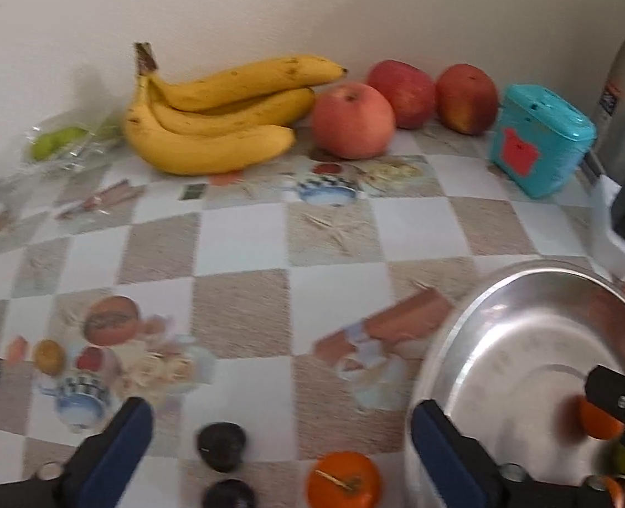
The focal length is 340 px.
Along the camera's viewing axis, the spot at pixel x=222, y=216 is 26.3 cm out.
Along the camera's viewing axis, the orange at x=343, y=487 is 12.2 cm out.
Along the camera's viewing axis, the spot at pixel x=255, y=57 is 34.8 cm out.
Along the camera's viewing axis, the spot at pixel x=387, y=383 is 18.2 cm out.
